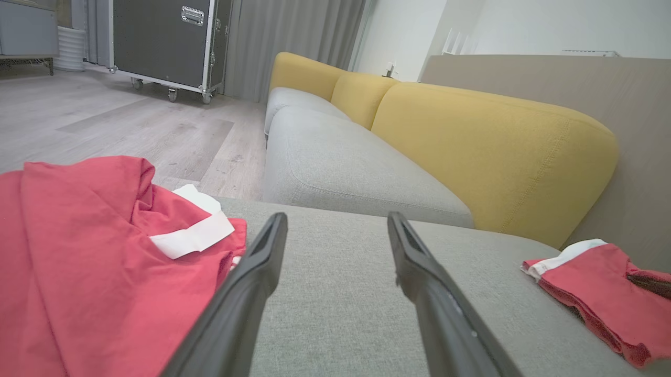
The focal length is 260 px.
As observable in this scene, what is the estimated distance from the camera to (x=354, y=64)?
3.109 meters

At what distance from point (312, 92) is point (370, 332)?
2.668 meters

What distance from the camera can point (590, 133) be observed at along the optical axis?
2.037ft

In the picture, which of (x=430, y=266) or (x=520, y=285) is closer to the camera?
(x=430, y=266)

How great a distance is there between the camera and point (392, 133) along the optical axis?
1.355 metres

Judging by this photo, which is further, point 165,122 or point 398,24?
point 398,24

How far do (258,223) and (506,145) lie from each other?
746 millimetres

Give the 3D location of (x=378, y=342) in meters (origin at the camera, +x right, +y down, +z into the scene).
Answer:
(0.033, 0.111, 0.198)

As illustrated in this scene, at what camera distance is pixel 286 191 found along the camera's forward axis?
595 millimetres

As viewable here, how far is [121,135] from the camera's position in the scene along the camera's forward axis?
1298 mm

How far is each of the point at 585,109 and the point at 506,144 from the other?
37.4cm

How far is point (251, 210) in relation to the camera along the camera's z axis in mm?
338

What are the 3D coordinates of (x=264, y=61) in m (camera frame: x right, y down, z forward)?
(-0.878, -1.710, 3.114)

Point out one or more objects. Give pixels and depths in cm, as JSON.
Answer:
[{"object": "spread shirt", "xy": [78, 251], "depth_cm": 15.6}, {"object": "yellow backrest", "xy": [472, 141], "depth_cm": 84.8}, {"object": "black wheeled case", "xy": [162, 42], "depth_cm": 193.3}, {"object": "wooden floor", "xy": [105, 120], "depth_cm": 141.1}]

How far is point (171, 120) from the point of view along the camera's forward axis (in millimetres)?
1734

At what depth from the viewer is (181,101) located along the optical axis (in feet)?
7.336

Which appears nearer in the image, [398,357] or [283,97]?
[398,357]

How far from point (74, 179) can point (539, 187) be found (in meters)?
0.871
